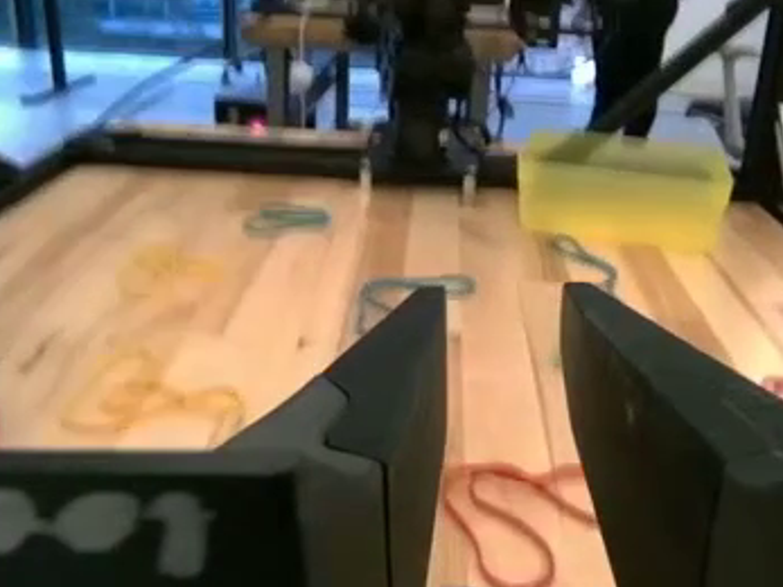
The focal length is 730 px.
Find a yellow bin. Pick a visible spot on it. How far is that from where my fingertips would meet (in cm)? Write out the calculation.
Where the fingertips would meet: pixel (512, 318), depth ≈ 11.0 cm
Yellow bin: pixel (644, 195), depth ≈ 63.8 cm
Forward = object depth − fingertip depth = 63.8 − 11.0 = 52.8 cm
Right of the fingertips ≈ 16.4 cm
Down from the fingertips ≈ -1.5 cm
Total distance = √(forward² + right² + down²) = √(52.8² + 16.4² + (-1.5)²) = 55.3 cm
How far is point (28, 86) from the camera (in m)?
4.267
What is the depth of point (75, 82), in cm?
443.0
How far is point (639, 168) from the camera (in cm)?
74.5
